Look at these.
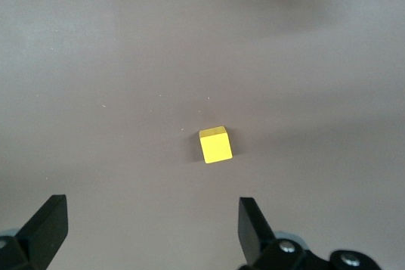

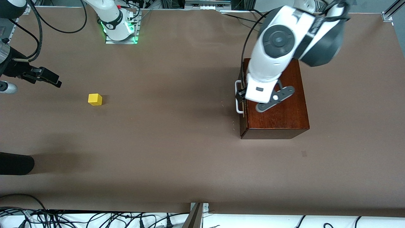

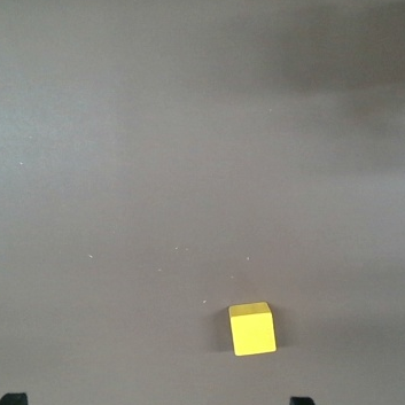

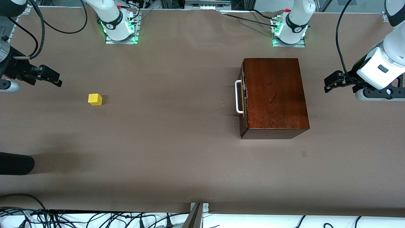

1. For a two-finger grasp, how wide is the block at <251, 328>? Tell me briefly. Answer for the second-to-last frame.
Side to side, the width of the block at <251, 328> is about 53 mm.
